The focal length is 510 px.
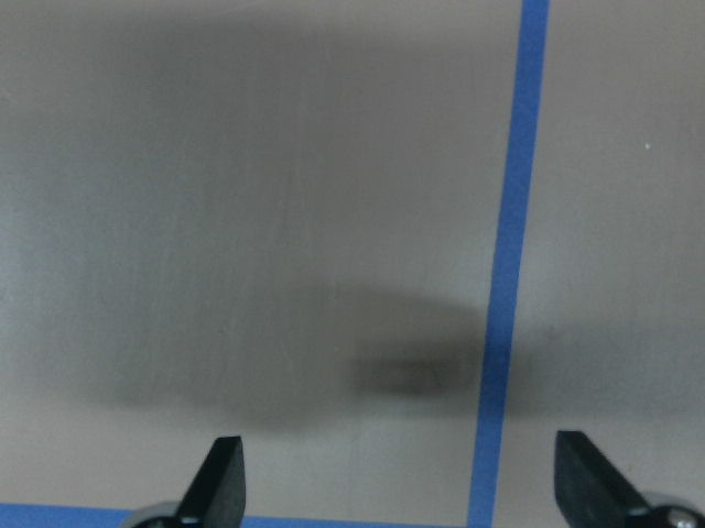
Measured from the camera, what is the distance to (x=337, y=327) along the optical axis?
0.19m

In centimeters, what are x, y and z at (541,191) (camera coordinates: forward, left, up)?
(19.2, -6.9, 2.7)

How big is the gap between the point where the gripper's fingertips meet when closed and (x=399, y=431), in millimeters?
36

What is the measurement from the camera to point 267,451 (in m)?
0.19

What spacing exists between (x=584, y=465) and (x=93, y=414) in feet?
0.55

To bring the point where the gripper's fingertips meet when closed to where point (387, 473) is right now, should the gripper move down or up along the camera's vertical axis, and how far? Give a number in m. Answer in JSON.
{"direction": "down", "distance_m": 0.023}

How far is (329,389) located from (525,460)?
0.08m

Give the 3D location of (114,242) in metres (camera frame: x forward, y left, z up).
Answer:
(0.184, 0.088, 0.007)

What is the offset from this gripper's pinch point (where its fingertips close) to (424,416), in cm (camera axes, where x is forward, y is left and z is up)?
(3.5, -1.4, 0.0)

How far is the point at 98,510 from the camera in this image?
191mm

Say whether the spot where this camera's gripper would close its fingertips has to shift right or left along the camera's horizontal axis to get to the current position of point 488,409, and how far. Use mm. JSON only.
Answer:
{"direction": "right", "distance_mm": 39}

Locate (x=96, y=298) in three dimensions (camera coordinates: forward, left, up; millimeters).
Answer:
(185, 95, -13)

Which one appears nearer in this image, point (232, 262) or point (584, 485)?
point (584, 485)

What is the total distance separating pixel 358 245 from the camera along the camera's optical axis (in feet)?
0.62

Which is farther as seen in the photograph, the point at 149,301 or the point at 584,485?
the point at 149,301

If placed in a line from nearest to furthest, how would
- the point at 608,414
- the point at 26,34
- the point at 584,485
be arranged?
the point at 584,485, the point at 26,34, the point at 608,414

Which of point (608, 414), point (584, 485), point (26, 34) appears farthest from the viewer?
point (608, 414)

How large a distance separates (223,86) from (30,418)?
14.1cm

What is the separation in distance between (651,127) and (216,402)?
0.637ft

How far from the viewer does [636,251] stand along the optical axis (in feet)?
0.64

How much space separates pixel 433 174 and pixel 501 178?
2.6 centimetres

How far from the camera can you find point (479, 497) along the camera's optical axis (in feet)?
0.65

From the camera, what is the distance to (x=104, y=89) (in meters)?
0.18

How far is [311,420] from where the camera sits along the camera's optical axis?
7.61 inches

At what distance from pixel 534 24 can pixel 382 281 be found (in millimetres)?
110

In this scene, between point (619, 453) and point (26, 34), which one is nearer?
point (26, 34)

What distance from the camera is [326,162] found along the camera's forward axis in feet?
0.61
